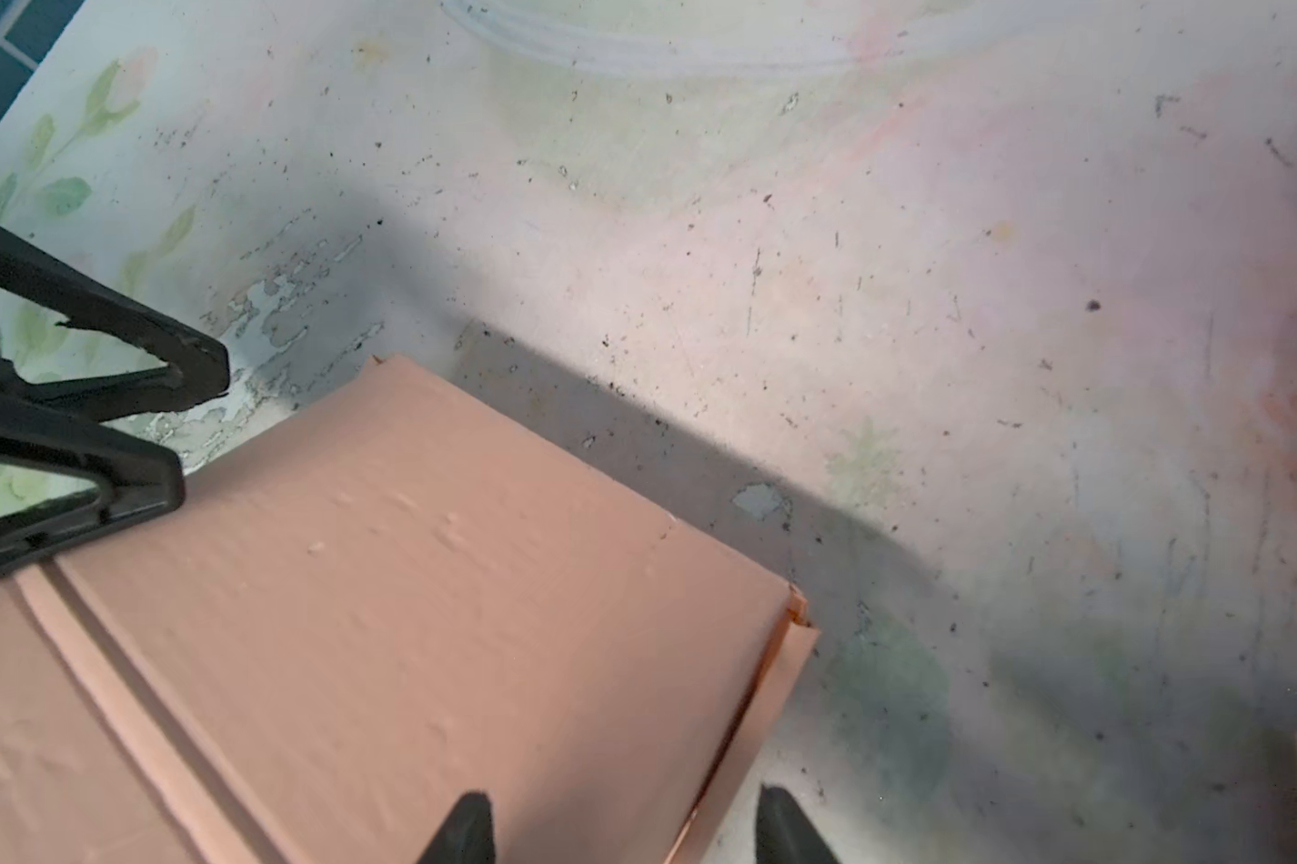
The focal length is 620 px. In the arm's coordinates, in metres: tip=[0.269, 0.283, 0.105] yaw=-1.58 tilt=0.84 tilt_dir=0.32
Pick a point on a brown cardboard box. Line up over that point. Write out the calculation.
Brown cardboard box: pixel (213, 712)
Where the gripper would land: (632, 808)
Error right in the image ≈ -0.077 m
Error up in the image ≈ 0.014 m
Image right, in the arm's axes = (cos(yaw), sin(yaw)) = (cos(-1.58), sin(-1.58)) = (-0.009, -1.000)
Image up, in the arm's axes = (-sin(yaw), cos(yaw)) = (1.000, -0.009)
Move = error right × image right + error up × image up = -0.077 × (-0.009, -1.000) + 0.014 × (1.000, -0.009) = (0.015, 0.077) m
Target = tip + move = (0.269, 0.283) + (0.015, 0.077) = (0.284, 0.360) m
Length of the move = √(0.015² + 0.077²) = 0.078 m
Lined up before moving (within 0.02 m)? 0.078 ≥ 0.02, so no
